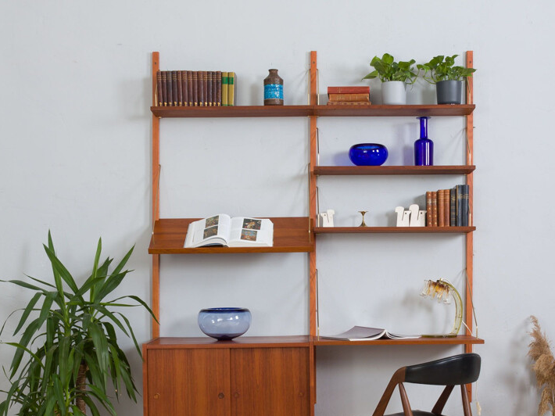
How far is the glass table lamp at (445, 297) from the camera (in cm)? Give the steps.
Endpoints: (442, 279), (442, 337)
True size ~ 31.1 cm
Size in the image = 337 - 279 = 58 px
Focal length ~ 670 px
Depth = focal length * true size / size in the image = 670 * 31.1 / 58 = 359.3 cm
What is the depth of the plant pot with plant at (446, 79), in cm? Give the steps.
Endpoints: (418, 69), (475, 69)
True size ~ 30.3 cm
Size in the image = 475 - 418 = 57 px
Depth = focal length * true size / size in the image = 670 * 30.3 / 57 = 356.2 cm
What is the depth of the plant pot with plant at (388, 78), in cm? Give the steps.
Endpoints: (363, 78), (417, 78)
True size ~ 28.6 cm
Size in the image = 417 - 363 = 54 px
Depth = focal length * true size / size in the image = 670 * 28.6 / 54 = 354.9 cm
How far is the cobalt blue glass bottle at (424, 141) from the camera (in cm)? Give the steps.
Endpoints: (423, 116), (423, 166)
True size ~ 26.6 cm
Size in the image = 166 - 116 = 50 px
Depth = focal length * true size / size in the image = 670 * 26.6 / 50 = 356.4 cm
